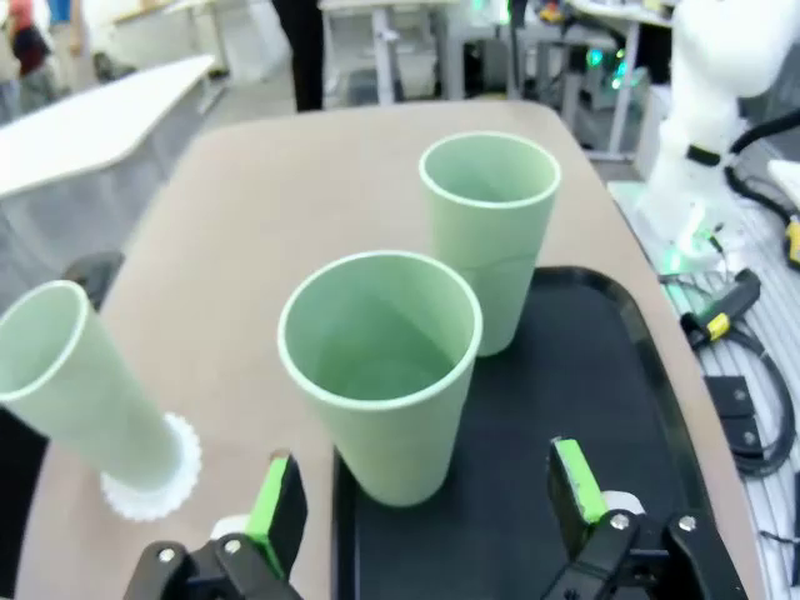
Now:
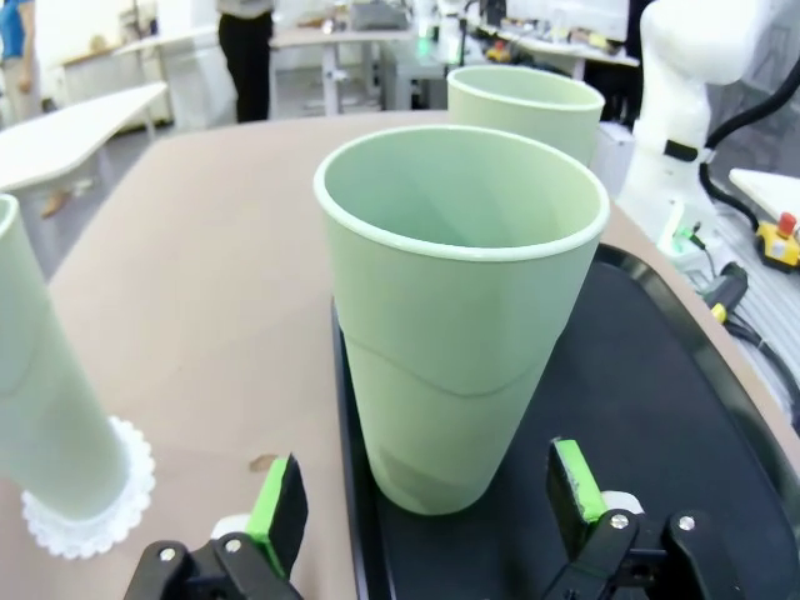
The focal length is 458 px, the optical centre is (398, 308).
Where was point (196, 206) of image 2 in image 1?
[238, 213]
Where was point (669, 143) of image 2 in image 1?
[691, 147]
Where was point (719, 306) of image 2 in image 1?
[722, 317]
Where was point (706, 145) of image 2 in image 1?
[731, 151]
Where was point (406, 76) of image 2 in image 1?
[458, 38]
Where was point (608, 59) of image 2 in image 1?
[662, 23]
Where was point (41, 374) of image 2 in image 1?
[119, 408]
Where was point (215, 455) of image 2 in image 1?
[246, 447]
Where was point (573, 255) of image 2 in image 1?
[429, 402]
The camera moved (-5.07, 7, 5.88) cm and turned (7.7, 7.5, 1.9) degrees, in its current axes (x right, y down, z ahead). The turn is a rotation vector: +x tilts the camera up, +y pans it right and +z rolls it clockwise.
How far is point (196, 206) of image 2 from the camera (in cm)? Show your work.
Match in image 1: (238, 213)
Lens distortion: too large to triangulate
Depth by eye ≈ 44.8 cm
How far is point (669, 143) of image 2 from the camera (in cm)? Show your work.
Match in image 1: (691, 147)
Lens distortion: too large to triangulate
Depth by eye ≈ 53.6 cm
